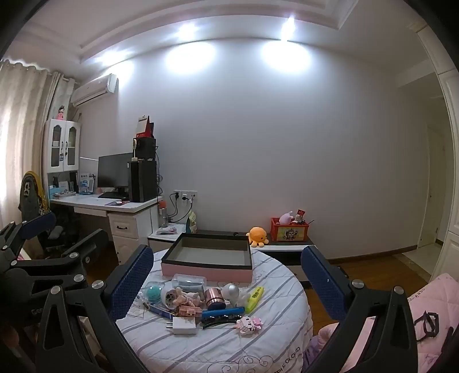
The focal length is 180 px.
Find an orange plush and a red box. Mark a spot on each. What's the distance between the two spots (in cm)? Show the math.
Orange plush: at (257, 235), depth ≈ 141.4 cm
Red box: at (287, 233), depth ≈ 146.9 cm
Offset across the image ≈ 28.4 cm
Depth offset = 146.9 - 141.4 = 5.5 cm
Total distance = sqrt(offset across the image^2 + depth offset^2) = sqrt(28.4^2 + 5.5^2) = 28.9 cm
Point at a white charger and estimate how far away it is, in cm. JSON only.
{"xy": [180, 325], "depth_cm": 28.7}
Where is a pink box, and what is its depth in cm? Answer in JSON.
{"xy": [212, 257], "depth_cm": 63.3}
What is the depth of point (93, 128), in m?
1.741
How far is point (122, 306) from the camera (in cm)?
6.8
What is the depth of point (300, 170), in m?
1.581
